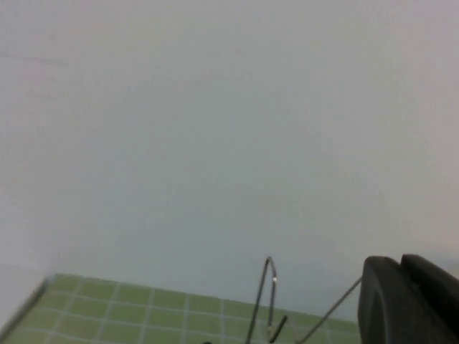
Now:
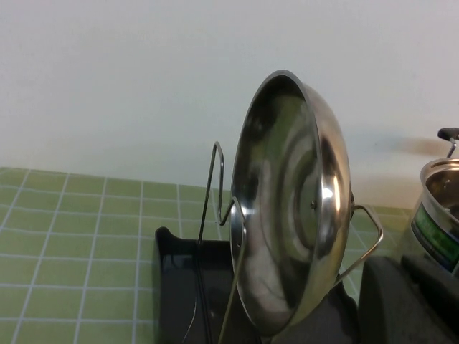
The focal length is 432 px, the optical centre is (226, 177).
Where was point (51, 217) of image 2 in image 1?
[99, 325]
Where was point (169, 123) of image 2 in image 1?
[218, 237]
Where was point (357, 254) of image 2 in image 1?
out of view
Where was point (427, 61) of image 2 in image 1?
out of view
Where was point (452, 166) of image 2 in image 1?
out of view
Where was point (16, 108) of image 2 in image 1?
[81, 219]
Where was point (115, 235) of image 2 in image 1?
out of view
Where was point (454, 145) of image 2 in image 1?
out of view
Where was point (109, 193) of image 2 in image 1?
[155, 304]
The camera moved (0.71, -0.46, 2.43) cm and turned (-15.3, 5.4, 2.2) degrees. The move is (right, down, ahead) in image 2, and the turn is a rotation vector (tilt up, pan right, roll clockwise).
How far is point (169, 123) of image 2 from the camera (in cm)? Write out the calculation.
Same point in image 1: (218, 237)
Lens distortion: small
Without the rotation = (218, 237) rotated by (15.3, -5.4, -2.2) degrees = (177, 122)
Disparity in x = 177 - 169 = 8 px, too small to triangulate
Depth by eye ~ 59.5 cm
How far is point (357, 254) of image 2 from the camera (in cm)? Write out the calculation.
Same point in image 1: out of view, so can't triangulate
Depth by eye ~ 58.3 cm
